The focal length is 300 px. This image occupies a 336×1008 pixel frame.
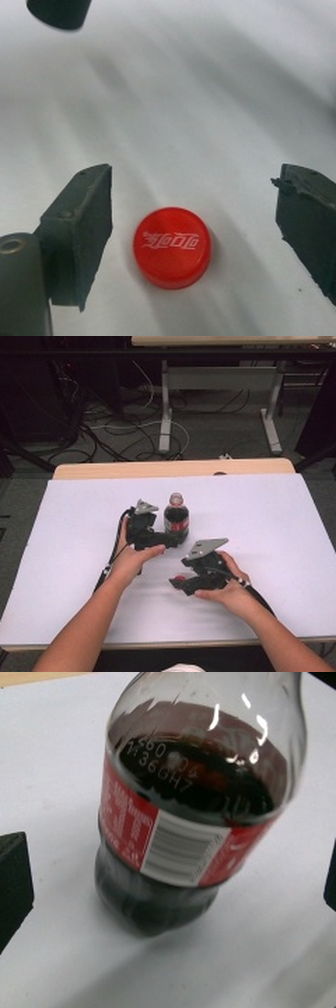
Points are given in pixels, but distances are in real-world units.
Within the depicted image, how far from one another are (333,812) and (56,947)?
230 mm

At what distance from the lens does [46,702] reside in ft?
0.835

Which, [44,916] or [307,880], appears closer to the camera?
[44,916]

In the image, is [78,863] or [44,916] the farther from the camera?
[78,863]

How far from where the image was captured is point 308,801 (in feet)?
0.827

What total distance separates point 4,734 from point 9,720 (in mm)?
19

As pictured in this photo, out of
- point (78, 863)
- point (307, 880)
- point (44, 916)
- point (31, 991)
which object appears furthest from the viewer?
point (307, 880)

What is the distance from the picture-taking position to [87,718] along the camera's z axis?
253mm

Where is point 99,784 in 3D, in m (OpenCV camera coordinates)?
(-0.048, -0.039, 0.211)

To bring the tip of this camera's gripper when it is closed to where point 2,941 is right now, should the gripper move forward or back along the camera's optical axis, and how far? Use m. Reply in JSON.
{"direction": "back", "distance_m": 0.042}

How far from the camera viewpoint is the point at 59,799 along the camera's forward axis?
0.194m

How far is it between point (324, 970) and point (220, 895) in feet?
0.220

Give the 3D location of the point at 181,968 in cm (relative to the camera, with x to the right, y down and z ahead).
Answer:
(0.6, 6.3, 14.9)

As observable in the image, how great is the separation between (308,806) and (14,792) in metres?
0.219

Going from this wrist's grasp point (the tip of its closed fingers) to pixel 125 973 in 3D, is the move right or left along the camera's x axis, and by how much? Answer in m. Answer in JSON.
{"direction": "left", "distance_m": 0.027}

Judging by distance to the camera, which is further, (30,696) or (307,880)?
(30,696)

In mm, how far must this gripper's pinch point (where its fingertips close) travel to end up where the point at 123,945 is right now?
65

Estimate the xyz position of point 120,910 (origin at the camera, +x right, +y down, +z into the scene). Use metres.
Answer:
(-0.023, 0.034, 0.145)

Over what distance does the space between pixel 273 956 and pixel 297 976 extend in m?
0.015

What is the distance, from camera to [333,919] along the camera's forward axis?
187mm

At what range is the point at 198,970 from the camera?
150 millimetres

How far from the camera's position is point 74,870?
16.7 centimetres

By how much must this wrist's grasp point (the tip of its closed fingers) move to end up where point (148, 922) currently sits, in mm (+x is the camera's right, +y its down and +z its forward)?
(-16, 33, 33)

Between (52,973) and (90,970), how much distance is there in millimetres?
17

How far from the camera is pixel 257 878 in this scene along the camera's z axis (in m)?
0.192

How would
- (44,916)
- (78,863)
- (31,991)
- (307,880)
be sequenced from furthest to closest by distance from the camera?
(307,880) → (78,863) → (44,916) → (31,991)

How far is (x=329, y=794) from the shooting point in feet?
0.871
